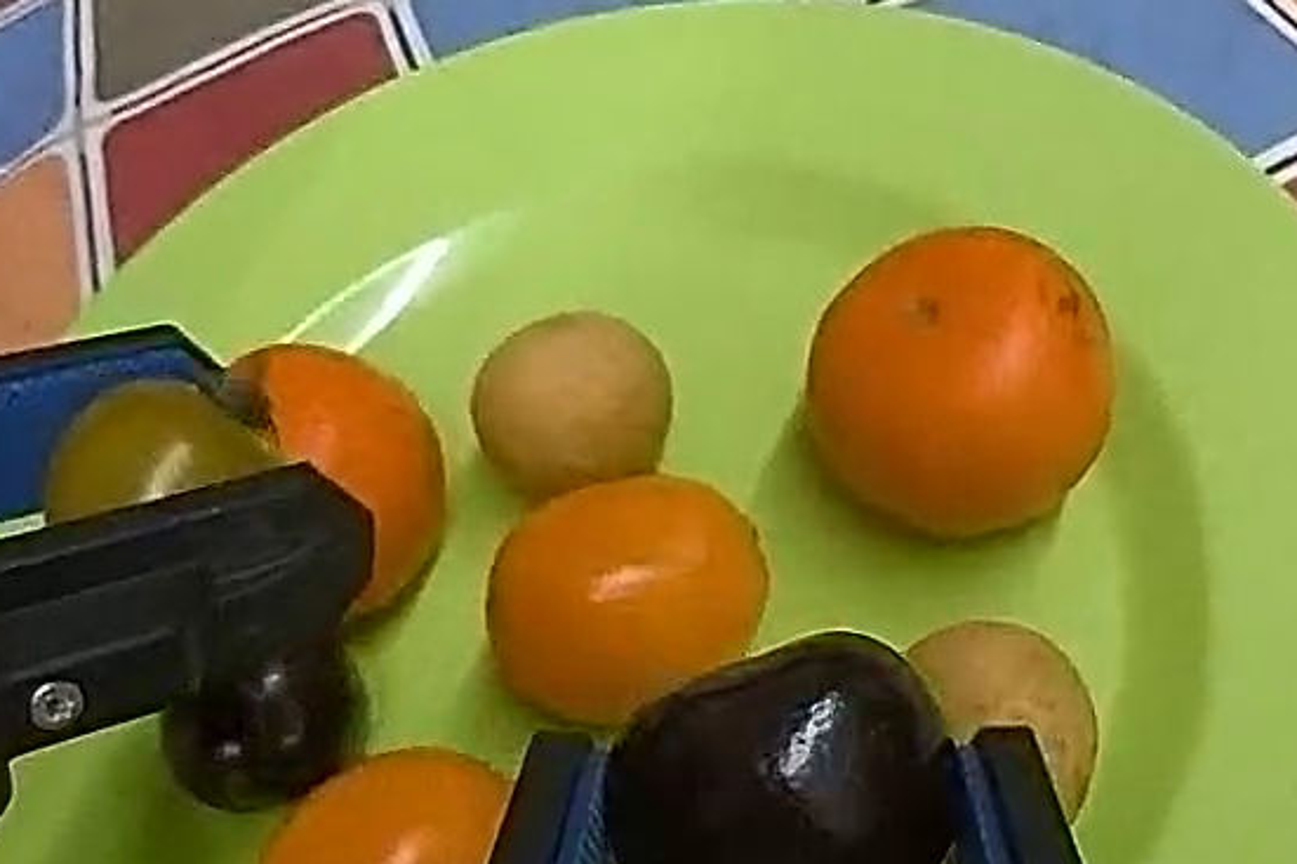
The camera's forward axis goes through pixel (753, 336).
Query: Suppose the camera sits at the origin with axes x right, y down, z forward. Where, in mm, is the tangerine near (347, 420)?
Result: (-57, 5, 186)
